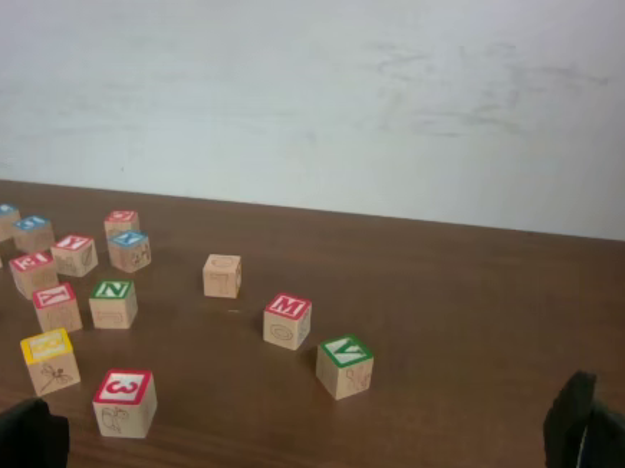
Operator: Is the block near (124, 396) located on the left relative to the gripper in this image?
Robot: yes
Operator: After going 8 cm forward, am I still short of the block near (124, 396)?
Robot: yes
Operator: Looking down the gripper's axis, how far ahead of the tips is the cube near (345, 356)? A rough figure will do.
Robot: 20 cm
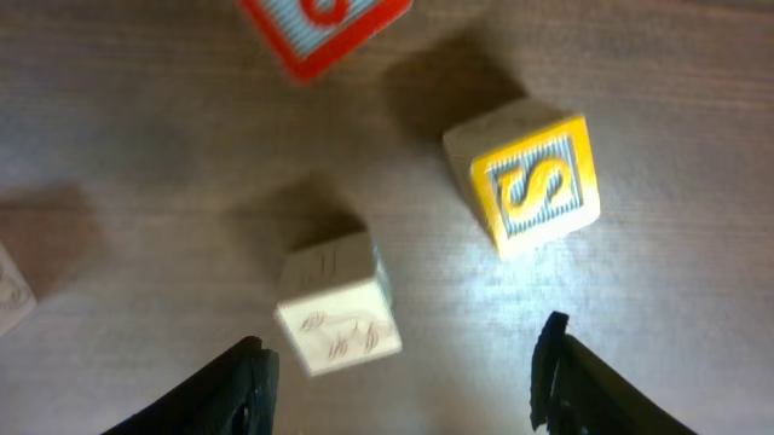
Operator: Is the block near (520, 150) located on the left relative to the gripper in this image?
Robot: no
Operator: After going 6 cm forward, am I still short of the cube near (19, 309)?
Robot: no
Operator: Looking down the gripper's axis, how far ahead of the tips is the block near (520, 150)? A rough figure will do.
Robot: 2 cm
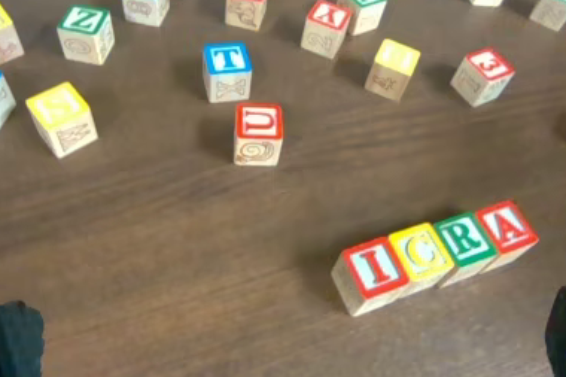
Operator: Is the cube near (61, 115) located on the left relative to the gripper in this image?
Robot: yes
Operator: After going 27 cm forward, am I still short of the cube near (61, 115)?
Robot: no
